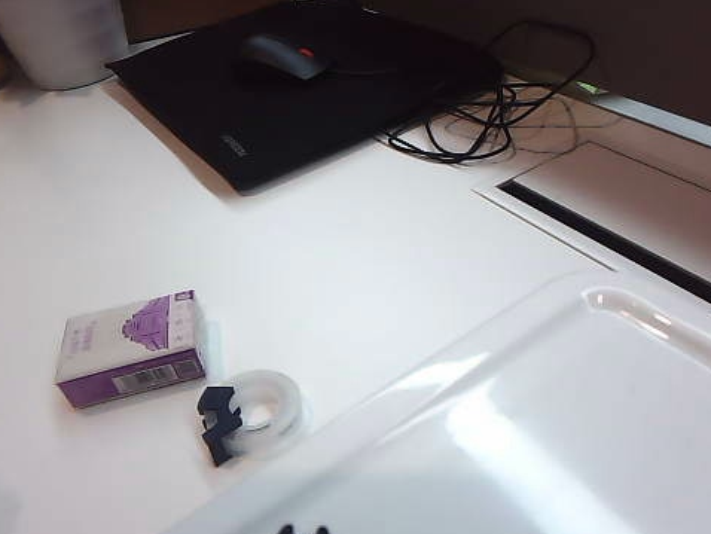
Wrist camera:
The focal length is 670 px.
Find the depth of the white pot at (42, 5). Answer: Around 73.8 cm.
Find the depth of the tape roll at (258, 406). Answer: Around 33.6 cm.
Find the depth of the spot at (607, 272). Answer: Around 38.2 cm.
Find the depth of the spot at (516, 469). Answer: Around 29.5 cm.
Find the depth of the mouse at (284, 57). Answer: Around 64.3 cm.
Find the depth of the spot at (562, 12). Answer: Around 52.4 cm.
